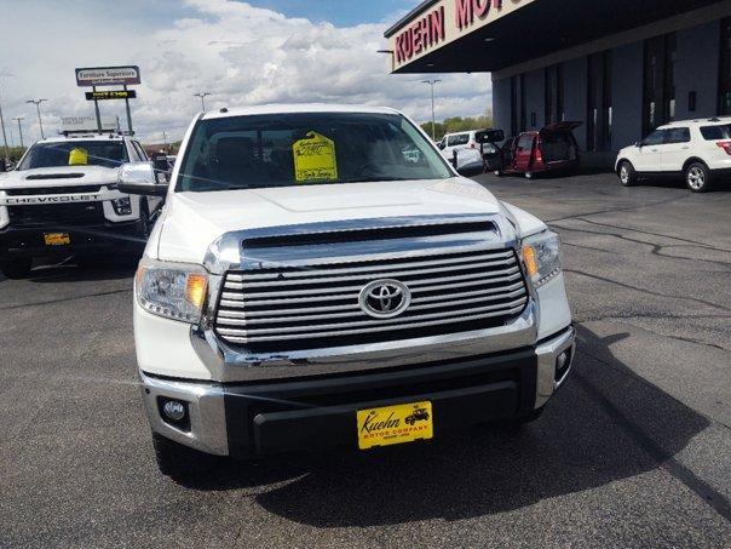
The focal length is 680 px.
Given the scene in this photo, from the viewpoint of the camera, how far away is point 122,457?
3530 mm

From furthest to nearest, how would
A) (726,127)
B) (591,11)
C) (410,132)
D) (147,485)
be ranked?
(591,11) > (726,127) > (410,132) > (147,485)

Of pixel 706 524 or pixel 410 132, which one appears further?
pixel 410 132

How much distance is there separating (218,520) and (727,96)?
22.3 m

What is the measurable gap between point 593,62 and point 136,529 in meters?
28.0

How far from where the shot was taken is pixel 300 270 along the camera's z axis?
2.62 meters

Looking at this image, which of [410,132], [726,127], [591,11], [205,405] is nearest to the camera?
[205,405]

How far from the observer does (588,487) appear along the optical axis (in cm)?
304

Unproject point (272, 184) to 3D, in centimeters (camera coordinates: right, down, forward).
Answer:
(-55, -53, 400)

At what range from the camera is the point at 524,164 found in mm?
23827

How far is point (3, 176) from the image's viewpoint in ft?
29.4

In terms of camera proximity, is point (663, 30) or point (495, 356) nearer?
point (495, 356)

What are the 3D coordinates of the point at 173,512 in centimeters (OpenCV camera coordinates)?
(-84, 104, 298)

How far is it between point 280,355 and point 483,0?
21.0m

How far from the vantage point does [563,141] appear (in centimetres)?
2303

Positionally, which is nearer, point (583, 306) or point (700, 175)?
point (583, 306)

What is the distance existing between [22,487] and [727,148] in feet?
51.1

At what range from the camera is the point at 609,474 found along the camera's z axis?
3141 millimetres

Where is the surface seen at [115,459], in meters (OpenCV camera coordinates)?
(-1.29, 0.96, 3.51)

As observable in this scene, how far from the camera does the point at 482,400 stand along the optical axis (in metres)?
2.76

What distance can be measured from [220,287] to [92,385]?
2.56 m

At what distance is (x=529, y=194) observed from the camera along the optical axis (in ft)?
59.6

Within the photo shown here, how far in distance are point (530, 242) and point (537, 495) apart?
3.65ft
